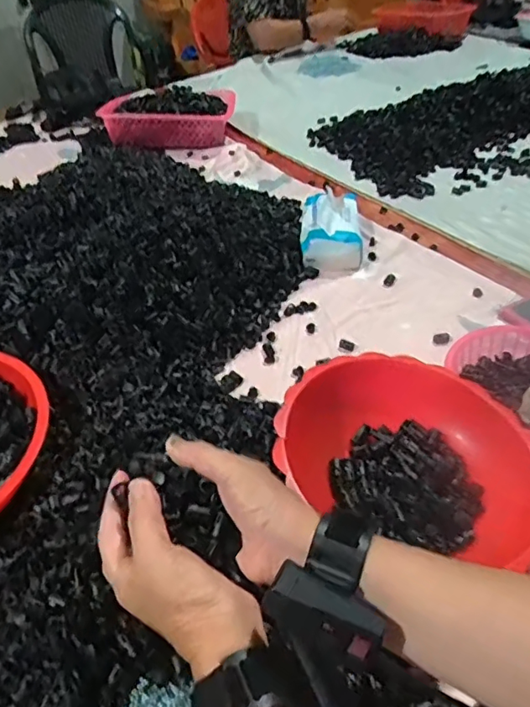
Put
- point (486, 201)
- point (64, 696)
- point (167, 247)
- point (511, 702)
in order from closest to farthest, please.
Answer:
point (511, 702) → point (64, 696) → point (167, 247) → point (486, 201)

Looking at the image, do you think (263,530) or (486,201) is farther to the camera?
(486,201)

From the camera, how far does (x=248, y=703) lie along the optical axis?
295 millimetres

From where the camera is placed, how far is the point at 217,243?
2.537 feet

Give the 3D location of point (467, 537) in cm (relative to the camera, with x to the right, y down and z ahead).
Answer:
(18.0, 16.4, 47.9)

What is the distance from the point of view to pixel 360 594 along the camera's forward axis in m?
0.34

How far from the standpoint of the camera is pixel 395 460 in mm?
535

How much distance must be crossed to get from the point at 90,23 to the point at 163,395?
97.91 inches

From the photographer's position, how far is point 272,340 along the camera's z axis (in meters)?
0.72

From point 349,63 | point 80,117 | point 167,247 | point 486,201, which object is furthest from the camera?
point 349,63

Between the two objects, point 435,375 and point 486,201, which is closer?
point 435,375

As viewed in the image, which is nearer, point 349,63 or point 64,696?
point 64,696

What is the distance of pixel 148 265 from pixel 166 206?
0.16 m

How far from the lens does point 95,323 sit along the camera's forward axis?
25.32 inches

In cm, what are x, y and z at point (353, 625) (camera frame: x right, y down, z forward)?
(5.0, 15.3, 30.3)

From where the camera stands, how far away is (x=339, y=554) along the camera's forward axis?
345 mm

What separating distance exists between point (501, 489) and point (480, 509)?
5.0cm

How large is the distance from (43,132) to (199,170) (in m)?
0.51

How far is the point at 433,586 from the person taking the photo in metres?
0.32

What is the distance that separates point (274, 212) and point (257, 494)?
24.85 inches

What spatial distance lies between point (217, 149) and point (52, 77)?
70.9 centimetres

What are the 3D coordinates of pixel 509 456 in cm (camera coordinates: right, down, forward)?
(24.2, 10.2, 53.2)

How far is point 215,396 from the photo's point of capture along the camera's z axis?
0.63m
